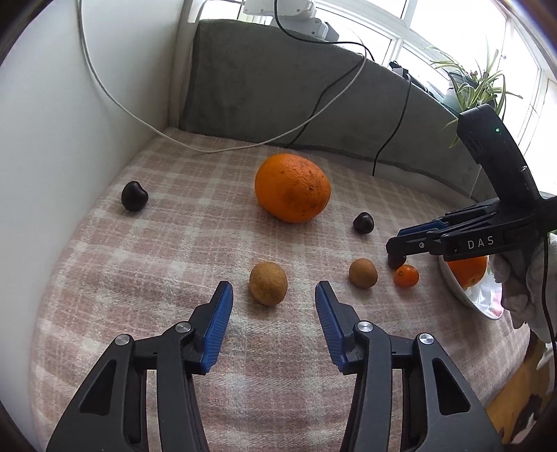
Someone sees this photo reflected in a mirror. Which half, right or left, should they look at to find the part of the pink checked cloth near column 146, row 264? Right.
If an object sitting exactly at the photo's centre swapped places with the pink checked cloth near column 146, row 264, which way would that object move, right or left? Left.
